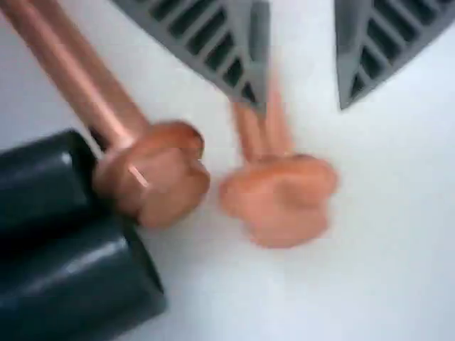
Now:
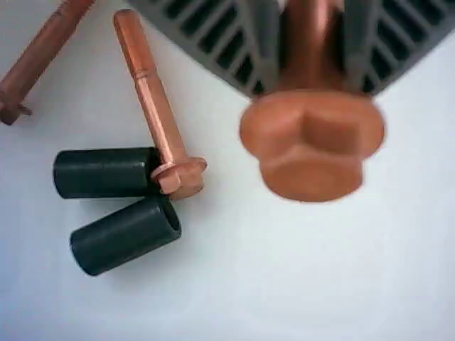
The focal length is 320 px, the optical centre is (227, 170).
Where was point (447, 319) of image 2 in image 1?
out of view
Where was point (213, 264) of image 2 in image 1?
[212, 278]
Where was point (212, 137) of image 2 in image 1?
[156, 81]
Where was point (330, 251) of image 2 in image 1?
[398, 228]
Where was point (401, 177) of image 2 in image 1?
out of view
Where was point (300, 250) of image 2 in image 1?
[347, 236]
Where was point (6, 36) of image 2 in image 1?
out of view
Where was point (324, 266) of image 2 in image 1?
[391, 252]
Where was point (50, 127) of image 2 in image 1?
out of view
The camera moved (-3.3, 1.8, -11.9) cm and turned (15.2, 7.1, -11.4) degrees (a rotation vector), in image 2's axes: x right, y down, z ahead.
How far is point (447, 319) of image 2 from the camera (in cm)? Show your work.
Match in image 1: out of view, so can't triangulate
Estimated depth ≈ 29.0 cm
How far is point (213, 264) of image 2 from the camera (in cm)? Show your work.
Match in image 1: (212, 278)
Lens distortion: small
Corrected for the turn = (212, 278) rotated by (-15.2, -7.1, 11.4) degrees = (133, 377)
Disparity in y = 377 − 264 = 113 px
Pixels from centre = 377 − 170 = 207 px
Depth = (focal length × move down − pixels from centre × move ahead) / disparity = (320 × 1.8 − 207 × (-11.9)) / 113 = (576 − (-2463.3)) / 113 = 3039.3 / 113 = 26.9 cm
